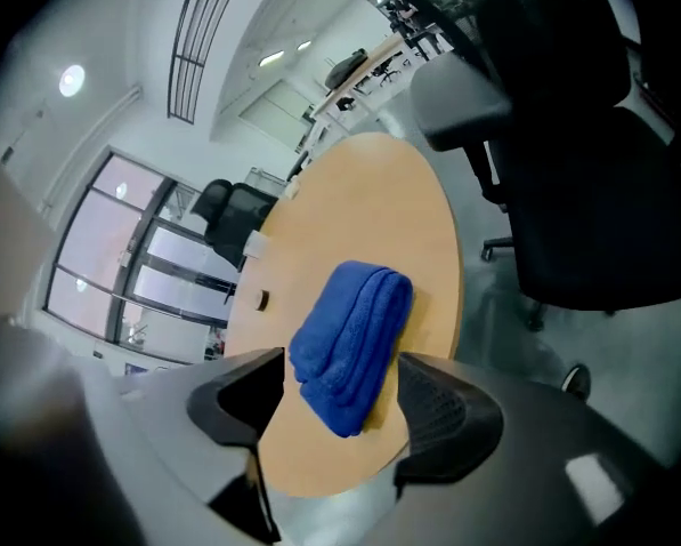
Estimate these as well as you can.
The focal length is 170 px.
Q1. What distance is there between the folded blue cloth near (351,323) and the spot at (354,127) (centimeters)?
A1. 361 cm

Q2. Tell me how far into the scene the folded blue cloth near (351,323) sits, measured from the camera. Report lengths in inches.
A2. 6 in

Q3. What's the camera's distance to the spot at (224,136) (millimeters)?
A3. 2955 mm

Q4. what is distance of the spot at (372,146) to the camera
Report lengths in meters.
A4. 0.30 m

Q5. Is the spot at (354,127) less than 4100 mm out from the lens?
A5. yes

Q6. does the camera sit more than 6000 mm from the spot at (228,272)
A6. no

